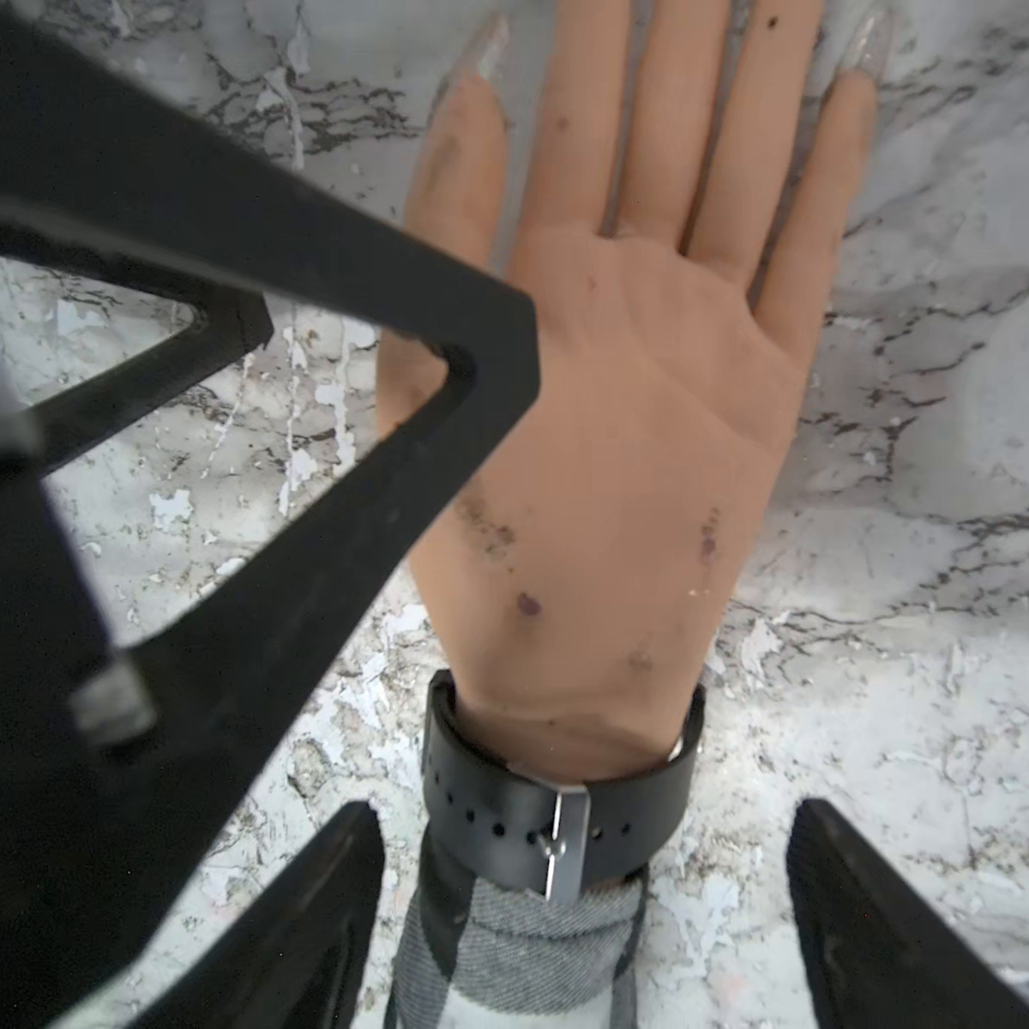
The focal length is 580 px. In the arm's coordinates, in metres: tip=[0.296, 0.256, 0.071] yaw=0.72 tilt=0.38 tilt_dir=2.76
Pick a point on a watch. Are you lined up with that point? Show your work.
Watch: pixel (544, 838)
Where the gripper would land: (588, 778)
Offset right in the image ≈ -0.009 m
Offset up in the image ≈ -0.010 m
Image right, in the arm's axes = (cos(yaw), sin(yaw)) = (cos(0.72), sin(0.72)) = (0.752, 0.659)
Image up, in the arm's axes = (-sin(yaw), cos(yaw)) = (-0.659, 0.752)
Move = offset right × image right + offset up × image up = -0.009 × (0.752, 0.659) + (-0.010) × (-0.659, 0.752) = (0.000, -0.013) m
Target = tip + move = (0.296, 0.256) + (0.000, -0.013) = (0.296, 0.243) m
Length of the move = √(0.000² + (-0.013)²) = 0.013 m
Lined up (within 0.02 m)? 0.013 < 0.02, so yes
